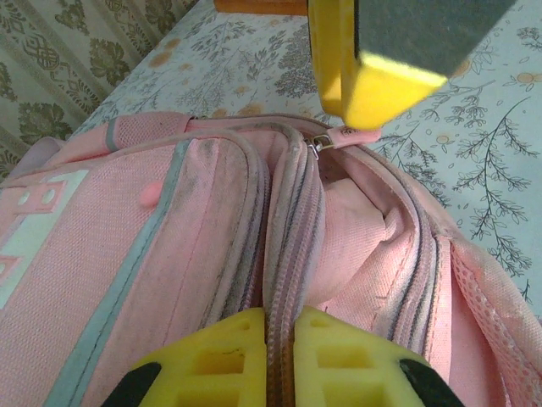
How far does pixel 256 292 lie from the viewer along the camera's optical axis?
0.375 feet

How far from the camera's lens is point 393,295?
117 millimetres

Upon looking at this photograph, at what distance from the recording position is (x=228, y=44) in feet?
1.55

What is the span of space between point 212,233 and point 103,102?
0.45 m

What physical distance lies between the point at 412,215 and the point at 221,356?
0.291 ft

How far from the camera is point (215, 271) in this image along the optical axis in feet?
0.42

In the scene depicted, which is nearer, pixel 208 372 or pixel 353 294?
pixel 208 372

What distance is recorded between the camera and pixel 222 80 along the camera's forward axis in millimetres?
421

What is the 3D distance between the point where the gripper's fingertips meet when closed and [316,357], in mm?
29

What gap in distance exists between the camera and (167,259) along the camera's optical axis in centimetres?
14.0

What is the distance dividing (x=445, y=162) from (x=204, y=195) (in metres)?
0.20

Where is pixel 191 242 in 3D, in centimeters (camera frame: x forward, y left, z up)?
(14.0, 3.5, -1.6)

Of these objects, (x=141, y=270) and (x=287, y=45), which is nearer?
(x=141, y=270)

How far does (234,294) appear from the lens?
11.5 cm

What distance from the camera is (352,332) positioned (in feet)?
0.24

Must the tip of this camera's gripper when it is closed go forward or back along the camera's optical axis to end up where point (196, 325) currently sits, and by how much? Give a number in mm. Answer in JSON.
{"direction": "forward", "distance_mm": 28}

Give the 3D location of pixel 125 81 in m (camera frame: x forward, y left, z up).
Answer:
(0.503, 0.228, 0.188)

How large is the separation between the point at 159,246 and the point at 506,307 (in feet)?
0.45

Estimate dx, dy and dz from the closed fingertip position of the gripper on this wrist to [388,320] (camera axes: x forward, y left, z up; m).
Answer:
(0.021, -0.038, -0.006)

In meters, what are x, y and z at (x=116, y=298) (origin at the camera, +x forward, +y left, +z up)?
(0.140, 0.067, -0.040)

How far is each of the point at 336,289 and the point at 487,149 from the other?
20.9 centimetres

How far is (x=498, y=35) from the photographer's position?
12.47 inches

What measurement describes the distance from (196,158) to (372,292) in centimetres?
10.0

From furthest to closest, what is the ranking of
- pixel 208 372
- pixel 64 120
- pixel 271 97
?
pixel 64 120 > pixel 271 97 > pixel 208 372

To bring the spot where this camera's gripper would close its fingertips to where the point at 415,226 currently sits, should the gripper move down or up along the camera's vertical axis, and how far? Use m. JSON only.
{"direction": "up", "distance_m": 0.026}

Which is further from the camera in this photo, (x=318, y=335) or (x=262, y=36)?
(x=262, y=36)

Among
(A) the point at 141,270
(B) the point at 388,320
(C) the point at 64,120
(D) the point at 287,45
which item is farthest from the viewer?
(C) the point at 64,120
